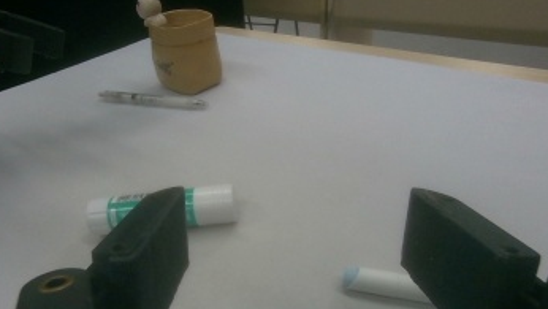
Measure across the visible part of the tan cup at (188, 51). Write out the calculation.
Physical span ≈ 7.6 cm
Edges: (152, 58), (218, 46)
Span in pixels = sqrt((218 - 152)^2 + (58 - 46)^2) = 67 px
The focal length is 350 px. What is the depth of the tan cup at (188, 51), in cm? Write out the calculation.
Distance = focal length * physical span / span in pixels = 350 * 7.6 / 67 = 39.7 cm
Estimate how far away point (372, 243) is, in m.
0.213
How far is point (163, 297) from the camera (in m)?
0.078
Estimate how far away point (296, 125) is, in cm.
33.5
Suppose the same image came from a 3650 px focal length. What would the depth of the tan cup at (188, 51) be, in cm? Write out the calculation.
Distance = focal length * physical span / span in pixels = 3650 * 7.6 / 67 = 414.0 cm
